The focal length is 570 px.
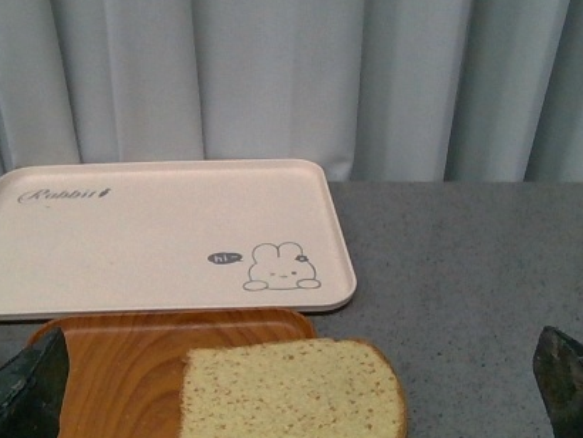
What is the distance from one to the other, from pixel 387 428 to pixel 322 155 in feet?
1.299

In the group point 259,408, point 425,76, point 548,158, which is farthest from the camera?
point 548,158

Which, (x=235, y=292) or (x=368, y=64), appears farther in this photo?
(x=368, y=64)

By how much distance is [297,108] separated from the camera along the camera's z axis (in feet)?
2.116

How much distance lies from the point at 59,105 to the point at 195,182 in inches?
7.00

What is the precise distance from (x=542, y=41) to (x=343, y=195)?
0.261 metres

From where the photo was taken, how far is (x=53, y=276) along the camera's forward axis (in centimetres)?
49.9

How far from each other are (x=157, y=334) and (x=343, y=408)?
0.166 meters

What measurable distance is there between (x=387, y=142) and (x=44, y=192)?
1.315ft

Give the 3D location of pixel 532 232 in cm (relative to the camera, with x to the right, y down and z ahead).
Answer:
(24.2, 1.3, 59.0)

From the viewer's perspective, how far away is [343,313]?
47.6cm

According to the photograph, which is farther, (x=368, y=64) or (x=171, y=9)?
(x=368, y=64)

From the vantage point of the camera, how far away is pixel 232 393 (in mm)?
367

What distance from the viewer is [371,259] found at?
54.2cm

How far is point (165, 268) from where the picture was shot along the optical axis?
51.7 cm

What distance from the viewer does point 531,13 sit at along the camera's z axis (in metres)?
0.600

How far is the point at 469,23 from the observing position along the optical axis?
2.044ft

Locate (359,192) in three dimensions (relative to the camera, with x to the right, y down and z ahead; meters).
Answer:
(0.076, -0.030, 0.652)

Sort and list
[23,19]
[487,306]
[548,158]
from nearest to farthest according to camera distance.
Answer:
[487,306]
[23,19]
[548,158]

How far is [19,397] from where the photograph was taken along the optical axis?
77 mm

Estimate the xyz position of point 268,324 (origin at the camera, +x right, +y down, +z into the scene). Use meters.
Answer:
(-0.019, 0.085, 0.454)

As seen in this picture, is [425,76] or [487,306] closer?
[487,306]

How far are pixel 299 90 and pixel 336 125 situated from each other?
6.2 cm
